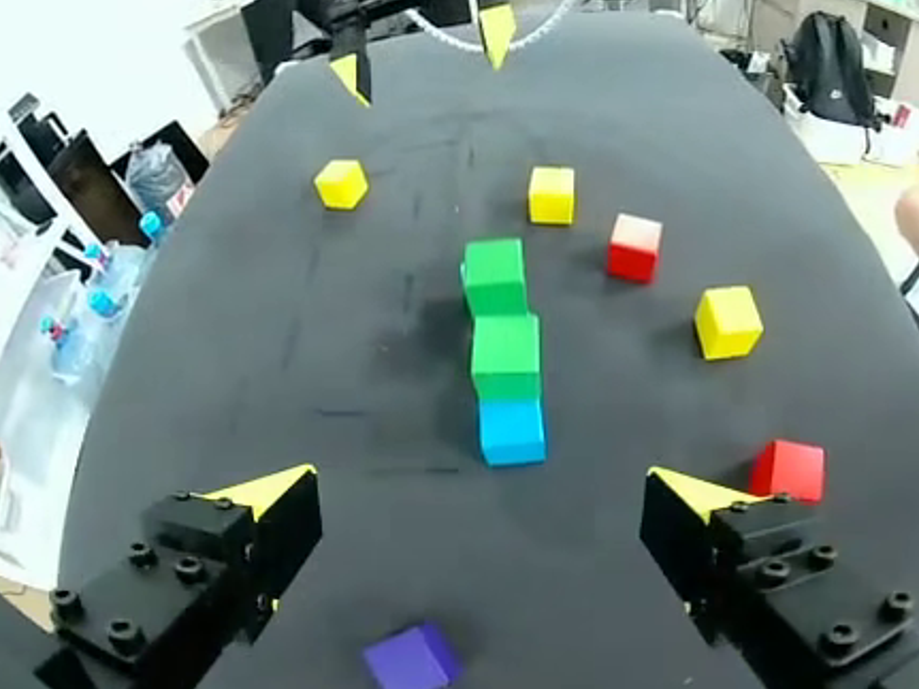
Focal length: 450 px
Q: For the yellow cube at 726,316 and the small purple cube at 412,664 to be equally far from the camera by moving only the yellow cube at 726,316, should the yellow cube at 726,316 go away from the camera or toward the camera?
A: toward the camera
Q: In a horizontally flipped copy of this photo, is the green cube at 504,338 to the right or left of the yellow cube at 726,316?
A: right
Q: Keeping the small purple cube at 412,664 visible while masking the red cube at 636,237, from which side of the image should a card slide in: left or right?
A: right
Q: If the yellow cube at 726,316 were pushed toward the right edge of the photo, would it get horizontally farther from the small purple cube at 412,664?
A: yes
Q: Suppose the red cube at 636,237 and the small purple cube at 412,664 were shifted, keeping their distances from the camera, so it looked straight through both. Which would be at the back, the red cube at 636,237 or the small purple cube at 412,664?
A: the red cube
